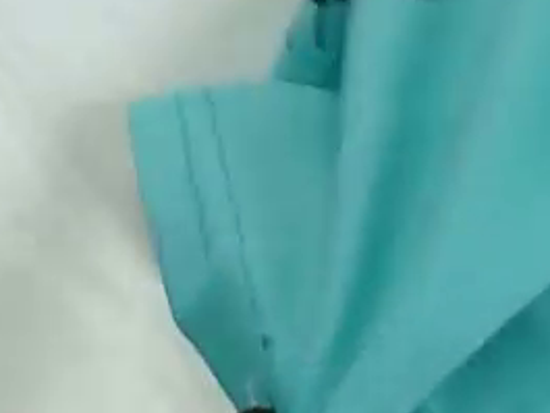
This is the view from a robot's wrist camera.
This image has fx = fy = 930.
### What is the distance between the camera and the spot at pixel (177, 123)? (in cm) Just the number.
23.2

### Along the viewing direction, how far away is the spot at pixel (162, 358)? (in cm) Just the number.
25.4

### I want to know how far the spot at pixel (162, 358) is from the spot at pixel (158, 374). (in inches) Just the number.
0.2

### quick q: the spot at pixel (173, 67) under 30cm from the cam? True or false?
true

